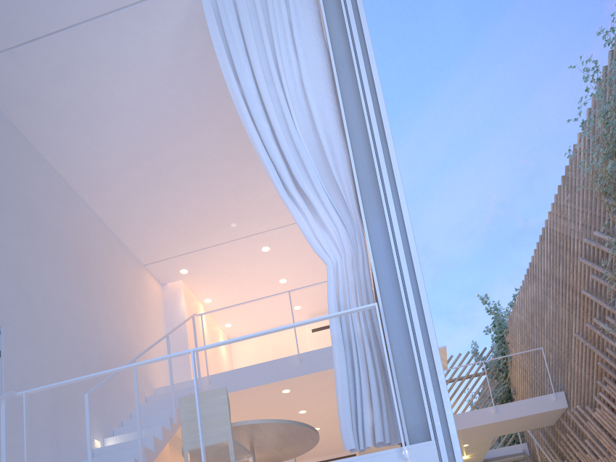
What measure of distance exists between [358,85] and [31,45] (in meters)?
1.74

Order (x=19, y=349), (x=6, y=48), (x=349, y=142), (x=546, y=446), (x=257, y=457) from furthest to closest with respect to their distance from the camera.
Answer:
1. (x=546, y=446)
2. (x=6, y=48)
3. (x=19, y=349)
4. (x=257, y=457)
5. (x=349, y=142)

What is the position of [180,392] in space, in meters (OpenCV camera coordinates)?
(-0.87, 1.03, 3.99)

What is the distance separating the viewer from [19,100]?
363 centimetres

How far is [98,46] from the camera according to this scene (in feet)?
11.4

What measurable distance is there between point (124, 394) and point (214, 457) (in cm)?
178

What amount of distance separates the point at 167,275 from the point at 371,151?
2.86 metres

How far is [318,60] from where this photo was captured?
2849mm

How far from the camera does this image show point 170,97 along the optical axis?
374 cm

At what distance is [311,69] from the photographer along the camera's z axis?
112 inches

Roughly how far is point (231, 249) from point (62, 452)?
2221 millimetres

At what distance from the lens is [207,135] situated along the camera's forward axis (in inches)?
156

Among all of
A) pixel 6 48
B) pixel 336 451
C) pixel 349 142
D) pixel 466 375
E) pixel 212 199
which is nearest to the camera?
pixel 349 142

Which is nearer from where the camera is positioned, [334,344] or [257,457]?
[334,344]

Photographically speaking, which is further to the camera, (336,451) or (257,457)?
(336,451)

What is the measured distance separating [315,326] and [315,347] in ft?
0.72

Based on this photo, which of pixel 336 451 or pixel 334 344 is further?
pixel 336 451

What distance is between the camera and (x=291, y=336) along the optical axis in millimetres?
5711

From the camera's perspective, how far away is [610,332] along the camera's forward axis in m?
4.35

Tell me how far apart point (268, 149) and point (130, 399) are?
79.4 inches

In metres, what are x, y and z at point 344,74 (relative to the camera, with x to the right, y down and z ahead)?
(0.15, -0.56, 2.72)

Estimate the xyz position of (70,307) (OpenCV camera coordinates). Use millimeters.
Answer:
(-1348, 415, 3538)

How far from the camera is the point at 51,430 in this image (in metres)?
2.89
